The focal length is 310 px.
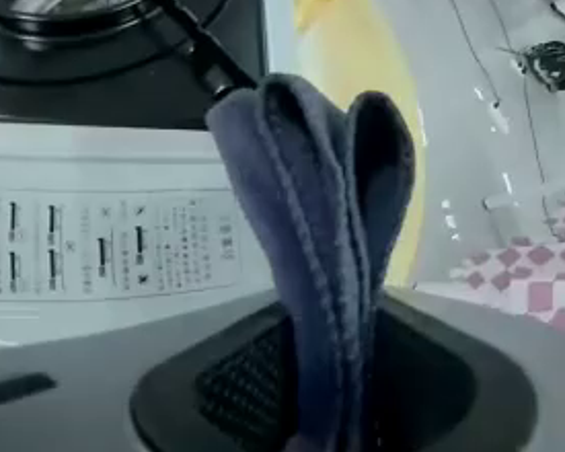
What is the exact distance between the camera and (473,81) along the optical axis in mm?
1606

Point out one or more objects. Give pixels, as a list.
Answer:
- dark blue folded cloth (319, 212)

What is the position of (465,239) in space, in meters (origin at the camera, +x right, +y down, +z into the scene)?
(0.895, 0.108, 1.404)

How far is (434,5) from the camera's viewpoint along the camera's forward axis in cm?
155.0

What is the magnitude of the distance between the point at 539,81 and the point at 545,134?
676 mm

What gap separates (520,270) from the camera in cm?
73.1

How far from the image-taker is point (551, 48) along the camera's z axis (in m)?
1.85

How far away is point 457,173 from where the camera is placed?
1425mm

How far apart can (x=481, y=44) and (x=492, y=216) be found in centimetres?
137.7

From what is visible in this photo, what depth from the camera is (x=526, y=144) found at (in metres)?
1.80

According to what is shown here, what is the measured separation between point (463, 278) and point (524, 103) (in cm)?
194.4

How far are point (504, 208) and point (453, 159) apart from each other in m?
0.53

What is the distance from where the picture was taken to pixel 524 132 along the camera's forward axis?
1817mm

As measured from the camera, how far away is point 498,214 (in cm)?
154.1

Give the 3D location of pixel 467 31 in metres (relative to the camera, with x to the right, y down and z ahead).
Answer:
(1.336, -1.356, 1.672)
